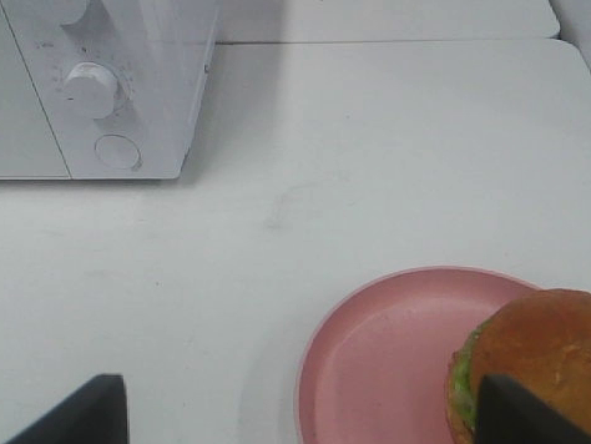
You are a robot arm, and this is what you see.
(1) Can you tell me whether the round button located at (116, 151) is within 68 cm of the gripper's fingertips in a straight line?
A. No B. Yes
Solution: B
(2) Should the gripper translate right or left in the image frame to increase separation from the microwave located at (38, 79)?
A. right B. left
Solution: A
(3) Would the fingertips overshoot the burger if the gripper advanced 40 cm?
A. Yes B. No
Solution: A
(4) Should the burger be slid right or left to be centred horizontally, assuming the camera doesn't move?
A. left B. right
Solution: A
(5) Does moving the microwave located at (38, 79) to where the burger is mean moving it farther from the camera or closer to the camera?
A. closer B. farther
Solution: A
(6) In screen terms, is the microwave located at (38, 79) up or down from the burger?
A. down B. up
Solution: B
